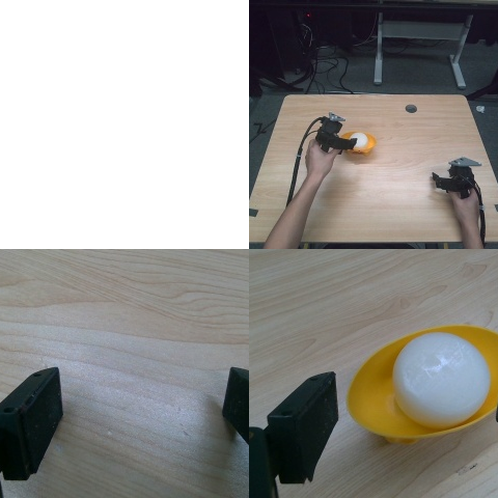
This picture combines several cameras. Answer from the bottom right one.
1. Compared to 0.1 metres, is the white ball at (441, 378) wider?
no
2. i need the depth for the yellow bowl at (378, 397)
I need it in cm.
approximately 17.1 centimetres
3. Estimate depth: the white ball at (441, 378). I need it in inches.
approximately 5.6 inches
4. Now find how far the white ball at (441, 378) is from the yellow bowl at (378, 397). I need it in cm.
approximately 5.4 centimetres
